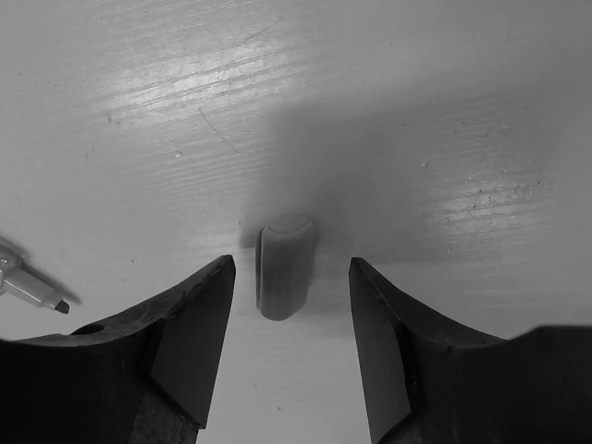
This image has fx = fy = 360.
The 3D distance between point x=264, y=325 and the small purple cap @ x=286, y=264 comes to five centimetres.
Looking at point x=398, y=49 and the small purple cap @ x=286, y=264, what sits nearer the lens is point x=398, y=49.
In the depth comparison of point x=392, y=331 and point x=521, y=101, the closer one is point x=392, y=331.
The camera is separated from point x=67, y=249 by seventeen centimetres.
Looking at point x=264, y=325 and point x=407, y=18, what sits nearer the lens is point x=407, y=18.
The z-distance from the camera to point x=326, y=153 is fourteen centimetres.
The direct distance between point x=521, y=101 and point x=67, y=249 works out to twenty centimetres.
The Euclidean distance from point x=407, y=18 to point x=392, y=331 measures ten centimetres.
